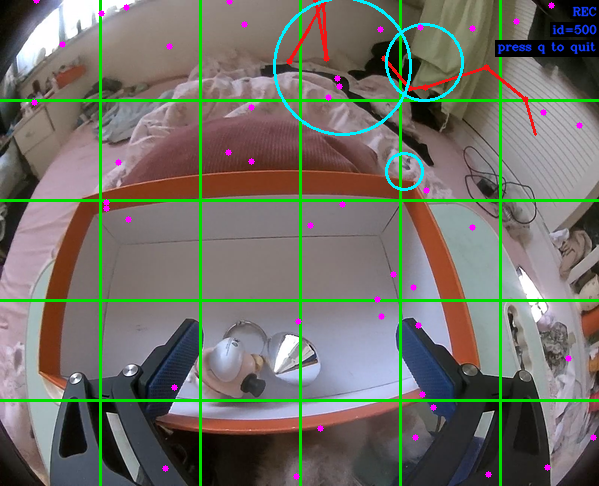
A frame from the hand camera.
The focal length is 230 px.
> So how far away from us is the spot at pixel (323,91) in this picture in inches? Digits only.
16
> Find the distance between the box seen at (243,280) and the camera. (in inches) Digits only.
6
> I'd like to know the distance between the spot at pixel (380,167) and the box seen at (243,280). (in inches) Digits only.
13
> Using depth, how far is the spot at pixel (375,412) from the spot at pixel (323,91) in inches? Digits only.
21
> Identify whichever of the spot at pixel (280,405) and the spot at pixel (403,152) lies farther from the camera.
spot at pixel (403,152)
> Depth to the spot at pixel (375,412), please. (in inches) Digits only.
3
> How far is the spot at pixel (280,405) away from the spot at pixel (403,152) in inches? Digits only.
19
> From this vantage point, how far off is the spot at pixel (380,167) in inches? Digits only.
14
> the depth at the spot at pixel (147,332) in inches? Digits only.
5
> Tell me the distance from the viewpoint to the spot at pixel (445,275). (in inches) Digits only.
4
